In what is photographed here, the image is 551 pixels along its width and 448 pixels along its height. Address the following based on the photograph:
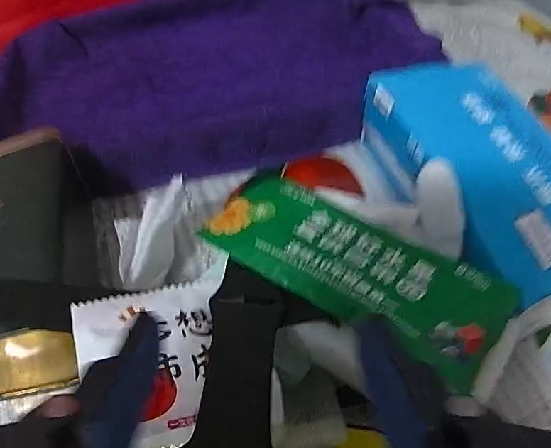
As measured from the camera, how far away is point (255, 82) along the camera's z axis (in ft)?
1.039

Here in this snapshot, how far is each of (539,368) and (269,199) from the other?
159mm

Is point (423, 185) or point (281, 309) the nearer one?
point (281, 309)

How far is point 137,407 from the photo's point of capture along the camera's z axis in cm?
8.9

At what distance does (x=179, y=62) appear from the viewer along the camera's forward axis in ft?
1.113

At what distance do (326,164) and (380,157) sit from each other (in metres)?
0.034

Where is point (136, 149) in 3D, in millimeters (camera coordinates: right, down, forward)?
(-79, -42, 237)

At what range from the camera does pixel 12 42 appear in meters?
0.325

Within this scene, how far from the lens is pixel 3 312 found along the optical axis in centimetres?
14.1

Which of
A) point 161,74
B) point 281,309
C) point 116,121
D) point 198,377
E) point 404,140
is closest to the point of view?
point 198,377

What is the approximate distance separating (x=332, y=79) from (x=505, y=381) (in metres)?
0.241

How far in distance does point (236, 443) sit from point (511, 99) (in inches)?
8.84

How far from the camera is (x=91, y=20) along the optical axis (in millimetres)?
350

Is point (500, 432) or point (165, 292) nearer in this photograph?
point (500, 432)

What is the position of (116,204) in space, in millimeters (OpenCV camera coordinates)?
(-97, -11, 253)

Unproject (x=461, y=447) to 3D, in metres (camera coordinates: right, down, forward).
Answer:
(0.035, 0.042, 0.069)

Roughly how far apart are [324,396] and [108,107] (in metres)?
0.258

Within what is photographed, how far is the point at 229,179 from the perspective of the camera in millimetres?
263

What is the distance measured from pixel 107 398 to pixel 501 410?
175 millimetres

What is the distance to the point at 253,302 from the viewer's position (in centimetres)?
15.4

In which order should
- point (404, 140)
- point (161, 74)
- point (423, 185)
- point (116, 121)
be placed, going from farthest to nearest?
1. point (161, 74)
2. point (116, 121)
3. point (404, 140)
4. point (423, 185)

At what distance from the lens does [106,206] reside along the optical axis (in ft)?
0.827

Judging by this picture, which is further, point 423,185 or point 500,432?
point 423,185
